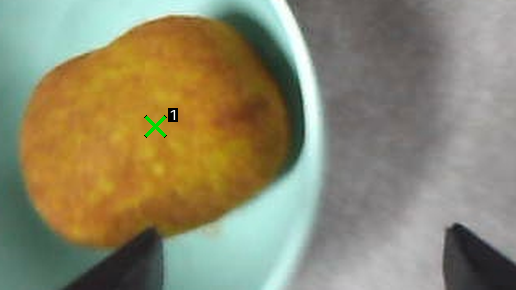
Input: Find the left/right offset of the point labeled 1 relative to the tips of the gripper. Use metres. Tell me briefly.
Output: Looks like 0.035 meters to the left.
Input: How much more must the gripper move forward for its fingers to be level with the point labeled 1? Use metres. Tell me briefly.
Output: Around 0.051 meters to go.
